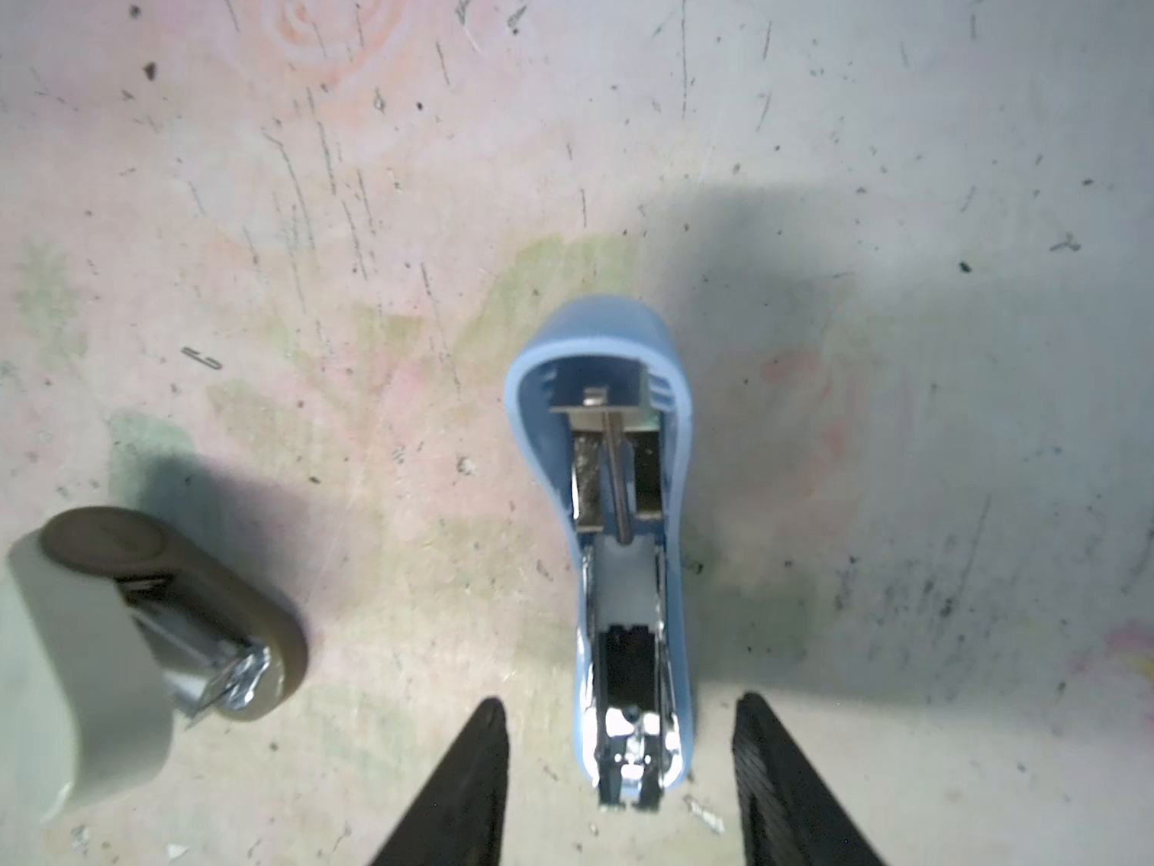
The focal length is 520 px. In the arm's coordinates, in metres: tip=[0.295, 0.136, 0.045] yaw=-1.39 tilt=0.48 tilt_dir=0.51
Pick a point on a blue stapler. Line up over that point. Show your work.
Blue stapler: at (614, 486)
Where the gripper would land: (620, 681)
Error right in the picture ~ 0.000 m
Error up in the picture ~ 0.041 m
Picture right, in the arm's axes = (cos(yaw), sin(yaw)) = (cos(-1.39), sin(-1.39)) = (0.180, -0.984)
Picture up, in the arm's axes = (-sin(yaw), cos(yaw)) = (0.984, 0.180)
Move = error right * picture right + error up * picture up = 0.000 * (0.180, -0.984) + 0.041 * (0.984, 0.180) = (0.040, 0.007) m
Goal = tip + move = (0.295, 0.136) + (0.040, 0.007) = (0.335, 0.143) m
Length of the move = sqrt(0.040**2 + 0.007**2) = 0.041 m
Already lined up (within 0.02 m)? 0.041 >= 0.02, so no
